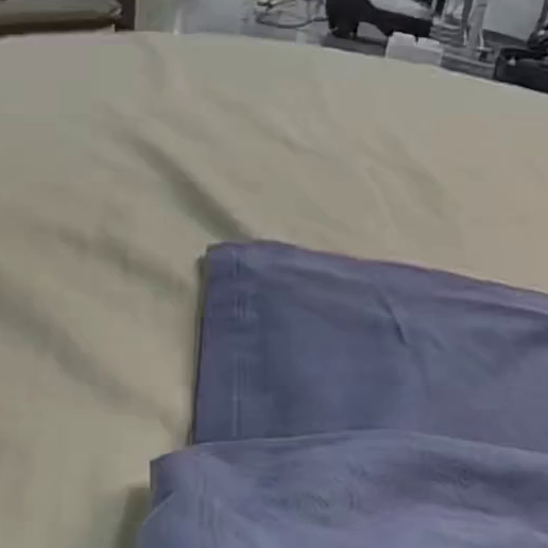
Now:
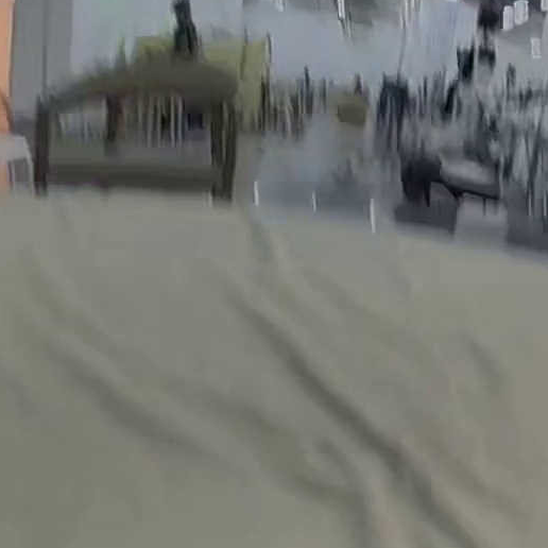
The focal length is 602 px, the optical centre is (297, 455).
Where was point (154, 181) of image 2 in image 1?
[48, 26]
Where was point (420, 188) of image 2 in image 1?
[347, 25]
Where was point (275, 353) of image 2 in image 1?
[160, 177]
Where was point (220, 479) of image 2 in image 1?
[77, 335]
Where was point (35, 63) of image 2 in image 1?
out of view
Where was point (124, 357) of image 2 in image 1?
out of view
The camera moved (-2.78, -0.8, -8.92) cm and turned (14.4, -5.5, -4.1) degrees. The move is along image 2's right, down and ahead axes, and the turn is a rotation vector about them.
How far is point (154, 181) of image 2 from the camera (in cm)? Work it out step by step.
In image 1: (48, 26)
Lens distortion: too large to triangulate
Depth ≈ 158.4 cm
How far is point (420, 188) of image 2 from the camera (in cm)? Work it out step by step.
In image 1: (347, 25)
Lens distortion: too large to triangulate
Depth ≈ 396.2 cm
